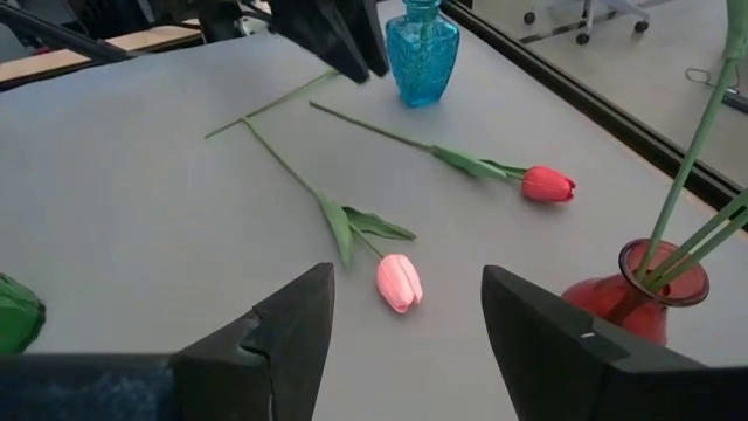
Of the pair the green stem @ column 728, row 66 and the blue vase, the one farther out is the blue vase.
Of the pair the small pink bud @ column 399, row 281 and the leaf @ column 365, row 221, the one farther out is the leaf.
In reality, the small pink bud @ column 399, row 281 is 3.2 centimeters wide.
